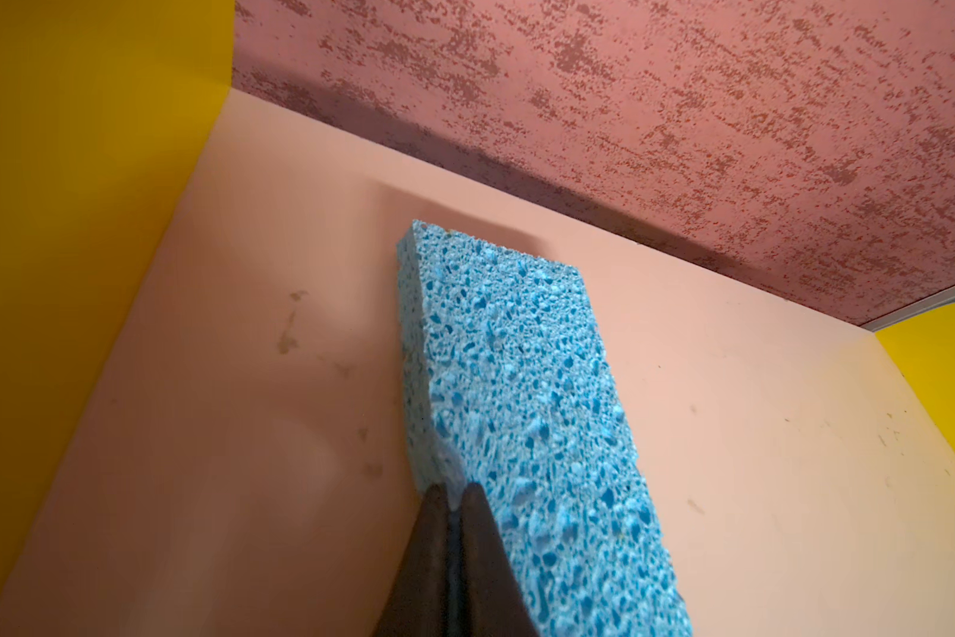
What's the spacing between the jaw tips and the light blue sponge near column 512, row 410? 31mm
